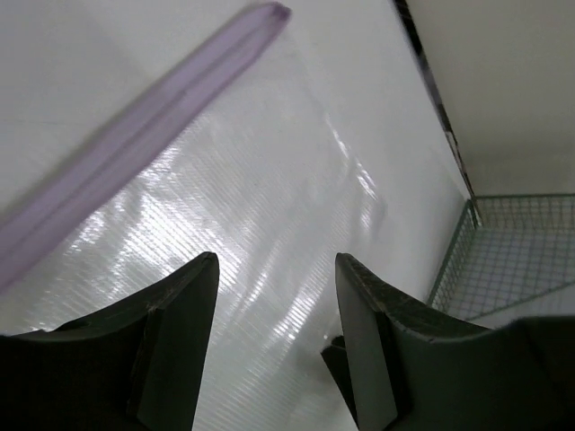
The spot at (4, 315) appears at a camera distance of 154 millimeters.
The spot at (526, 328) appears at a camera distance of 35 millimeters.
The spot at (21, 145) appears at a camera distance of 158 millimeters.
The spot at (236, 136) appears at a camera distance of 246 millimeters.
